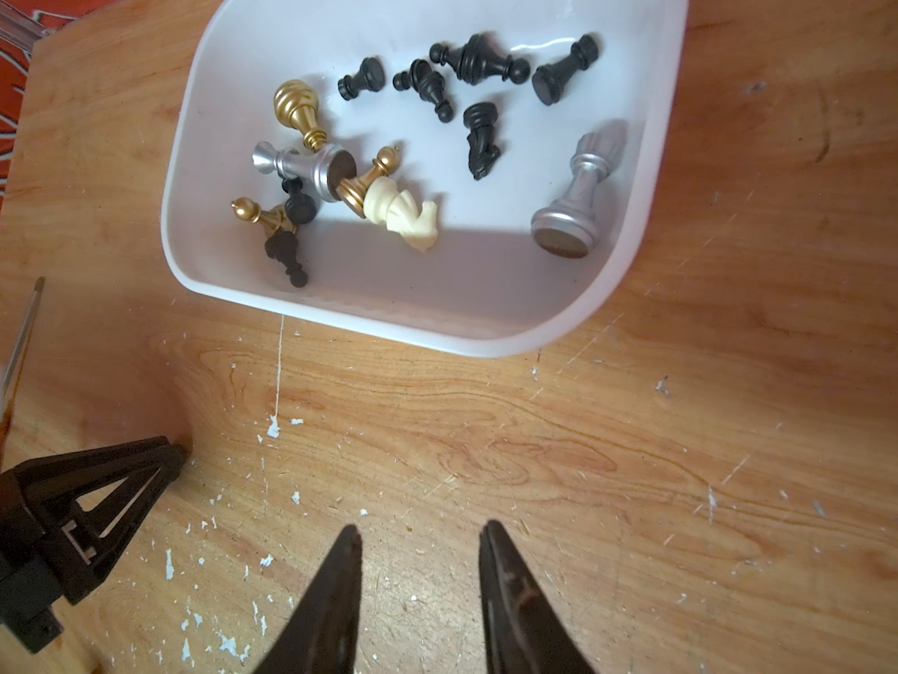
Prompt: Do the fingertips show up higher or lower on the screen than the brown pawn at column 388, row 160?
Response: The fingertips are lower in the picture.

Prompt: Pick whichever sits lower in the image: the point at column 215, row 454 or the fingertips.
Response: The fingertips are lower in the image.

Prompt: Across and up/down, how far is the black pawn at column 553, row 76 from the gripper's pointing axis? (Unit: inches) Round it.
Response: Move 2 in to the right and 4 in up.

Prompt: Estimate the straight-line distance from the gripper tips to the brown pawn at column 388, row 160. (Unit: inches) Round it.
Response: It measures 7 in.

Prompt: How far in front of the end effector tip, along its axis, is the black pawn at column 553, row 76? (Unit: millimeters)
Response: Estimated 145 mm.

